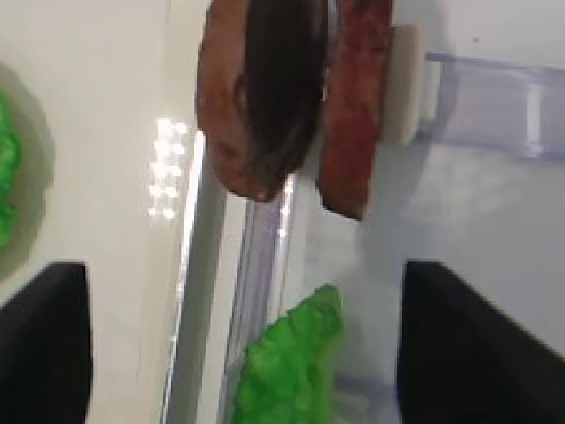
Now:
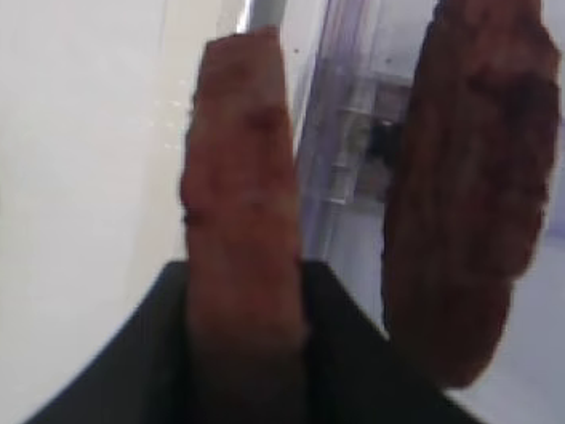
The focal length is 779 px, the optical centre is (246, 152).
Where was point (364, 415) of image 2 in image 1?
on the gripper
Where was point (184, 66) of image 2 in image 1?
[185, 41]
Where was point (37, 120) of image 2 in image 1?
[81, 89]
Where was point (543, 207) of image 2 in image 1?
[383, 59]
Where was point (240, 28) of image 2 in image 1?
hidden
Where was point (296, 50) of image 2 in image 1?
hidden
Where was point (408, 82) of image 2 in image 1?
hidden
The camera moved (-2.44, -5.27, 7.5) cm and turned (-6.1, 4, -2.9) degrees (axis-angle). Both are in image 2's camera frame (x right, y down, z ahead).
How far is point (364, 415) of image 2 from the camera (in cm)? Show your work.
Same point in image 1: it moves with the camera, so can't triangulate
Depth by eye ≈ 7.6 cm
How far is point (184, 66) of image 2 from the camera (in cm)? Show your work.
Same point in image 1: (185, 41)
Lens distortion: small
Corrected for the turn = (185, 41) rotated by (6.1, -4, 2.9) degrees = (136, -51)
Parallax in y = -51 − 66 = -117 px
Pixels from centre = -51 − 152 = -203 px
Depth = (focal length × move down − pixels from centre × move ahead) ÷ parallax = (779 × (-5.27) − (-203) × 7.5) ÷ (-117) = (-4105.33 − (-1522.5)) ÷ (-117) = -2582.83 ÷ (-117) = 22.1 cm
